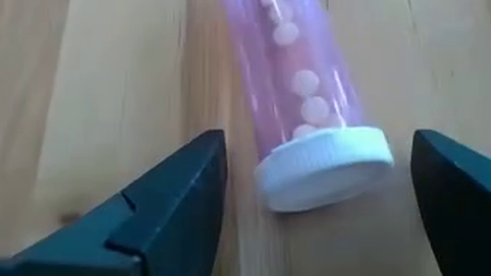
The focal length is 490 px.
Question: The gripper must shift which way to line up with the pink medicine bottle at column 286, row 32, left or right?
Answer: left

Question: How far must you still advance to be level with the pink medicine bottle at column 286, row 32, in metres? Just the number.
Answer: 0.017

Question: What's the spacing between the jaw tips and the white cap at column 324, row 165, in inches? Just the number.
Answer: 0.6

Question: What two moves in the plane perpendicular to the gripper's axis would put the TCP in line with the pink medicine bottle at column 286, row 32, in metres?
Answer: 0.010 to the left and 0.025 up

